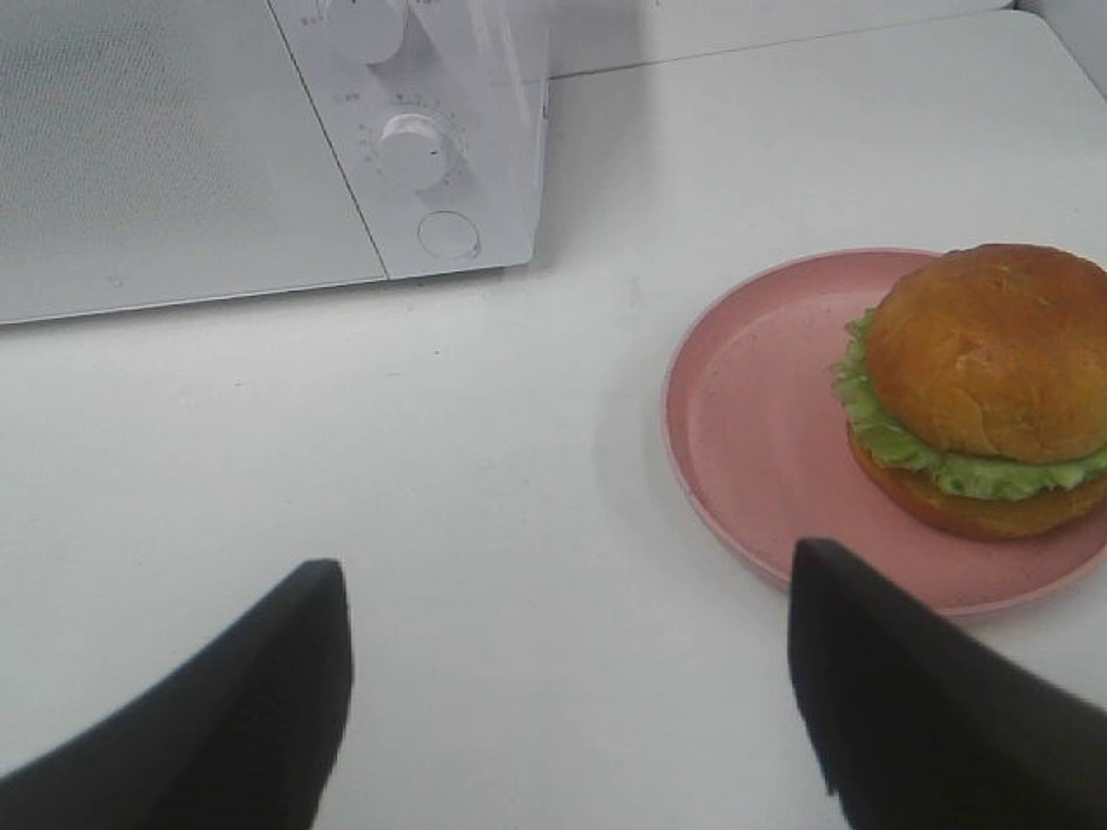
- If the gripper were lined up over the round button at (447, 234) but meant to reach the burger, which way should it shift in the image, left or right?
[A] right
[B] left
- A
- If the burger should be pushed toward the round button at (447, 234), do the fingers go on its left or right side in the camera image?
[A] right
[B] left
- A
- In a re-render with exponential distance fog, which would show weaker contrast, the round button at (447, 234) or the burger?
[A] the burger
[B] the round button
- B
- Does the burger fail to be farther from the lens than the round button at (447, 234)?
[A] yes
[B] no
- A
